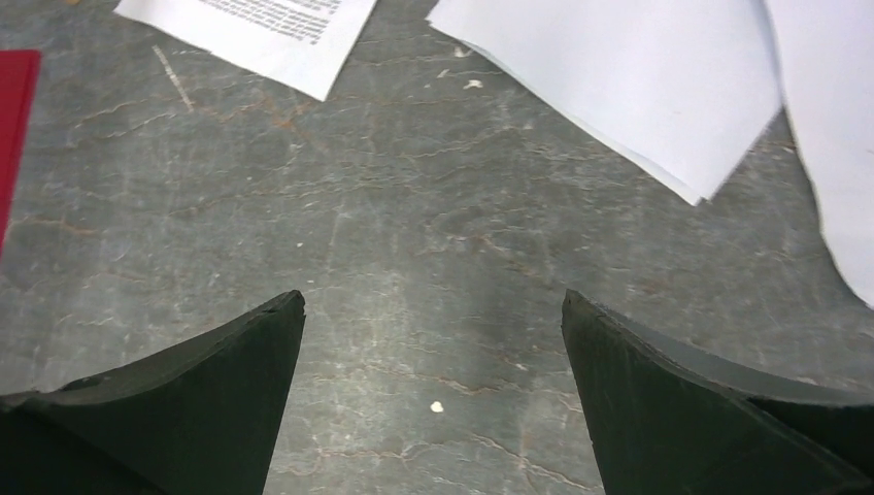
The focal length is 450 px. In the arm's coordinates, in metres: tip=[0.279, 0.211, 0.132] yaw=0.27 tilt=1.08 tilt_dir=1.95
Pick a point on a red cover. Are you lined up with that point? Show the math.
Red cover: pixel (20, 95)
Spot straight below the gripper: (473, 314)
Offset right in the image ~ -0.369 m
Offset up in the image ~ 0.182 m
Image right, in the arm's axes = (cos(yaw), sin(yaw)) = (cos(0.27), sin(0.27)) = (0.964, 0.267)
Image up, in the arm's axes = (-sin(yaw), cos(yaw)) = (-0.267, 0.964)
Move = offset right * image right + offset up * image up = -0.369 * (0.964, 0.267) + 0.182 * (-0.267, 0.964) = (-0.404, 0.077) m
New position = tip + move = (0.279, 0.211) + (-0.404, 0.077) = (-0.125, 0.288) m
Length of the move = sqrt((-0.404)**2 + 0.077**2) = 0.411 m
Lined up (within 0.02 m)? 0.411 >= 0.02, so no
